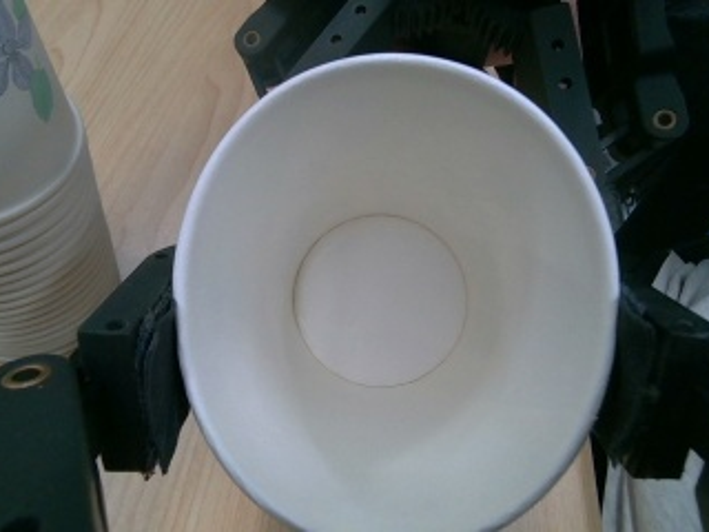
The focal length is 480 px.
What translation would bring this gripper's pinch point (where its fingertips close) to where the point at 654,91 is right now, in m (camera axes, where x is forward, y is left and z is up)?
(0.020, -0.077, 0.048)

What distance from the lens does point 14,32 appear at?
0.111 metres

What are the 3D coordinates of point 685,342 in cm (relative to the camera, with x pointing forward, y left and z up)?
(7.1, -4.6, -1.1)

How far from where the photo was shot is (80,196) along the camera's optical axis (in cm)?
15.5

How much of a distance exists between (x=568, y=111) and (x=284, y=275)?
8.5cm

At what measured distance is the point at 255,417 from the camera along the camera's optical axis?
88mm

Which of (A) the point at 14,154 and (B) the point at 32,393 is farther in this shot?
(A) the point at 14,154

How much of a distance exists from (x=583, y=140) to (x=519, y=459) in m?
0.086

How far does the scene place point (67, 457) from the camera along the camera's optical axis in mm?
51

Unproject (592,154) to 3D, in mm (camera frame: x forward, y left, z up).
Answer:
(128, -61, 29)

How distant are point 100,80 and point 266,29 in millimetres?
219

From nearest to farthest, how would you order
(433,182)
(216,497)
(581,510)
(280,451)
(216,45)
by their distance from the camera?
(280,451) < (433,182) < (216,497) < (581,510) < (216,45)

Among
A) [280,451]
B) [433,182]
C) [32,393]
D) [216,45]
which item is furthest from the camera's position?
[216,45]

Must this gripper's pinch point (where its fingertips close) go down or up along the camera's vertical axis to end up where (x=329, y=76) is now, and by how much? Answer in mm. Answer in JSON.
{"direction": "up", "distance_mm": 34}

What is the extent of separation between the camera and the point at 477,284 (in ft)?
0.400

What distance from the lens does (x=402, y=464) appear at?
93 millimetres

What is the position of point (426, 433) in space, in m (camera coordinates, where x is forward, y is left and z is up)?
(0.100, -0.015, -0.034)

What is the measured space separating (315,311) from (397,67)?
7.5 centimetres

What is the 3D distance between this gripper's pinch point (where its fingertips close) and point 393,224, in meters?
0.024

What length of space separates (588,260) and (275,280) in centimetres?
6.9

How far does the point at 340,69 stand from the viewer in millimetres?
80

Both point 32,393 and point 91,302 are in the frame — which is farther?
point 91,302

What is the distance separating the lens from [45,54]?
12.7 cm

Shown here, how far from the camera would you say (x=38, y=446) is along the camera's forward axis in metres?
0.052

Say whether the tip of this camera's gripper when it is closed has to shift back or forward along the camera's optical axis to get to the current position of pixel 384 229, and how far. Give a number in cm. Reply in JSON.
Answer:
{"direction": "forward", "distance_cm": 2.0}

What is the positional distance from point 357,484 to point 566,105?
107mm

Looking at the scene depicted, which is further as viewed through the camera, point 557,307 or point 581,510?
point 581,510
